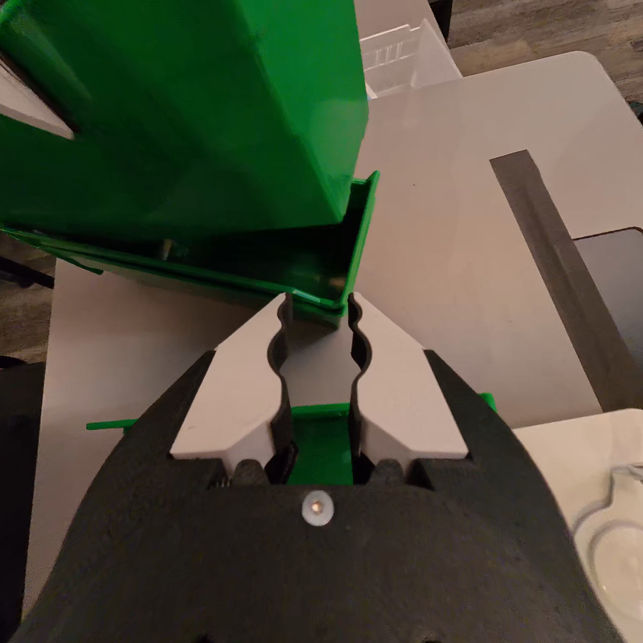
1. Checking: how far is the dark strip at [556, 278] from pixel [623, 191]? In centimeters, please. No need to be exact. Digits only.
14
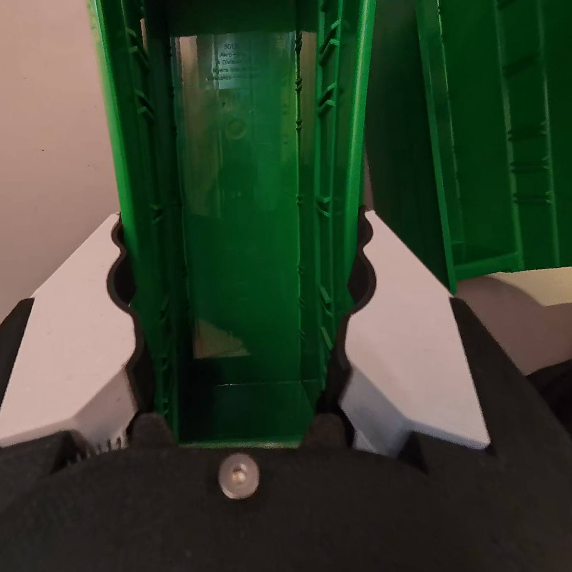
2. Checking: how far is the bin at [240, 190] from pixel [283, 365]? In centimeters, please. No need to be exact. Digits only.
11
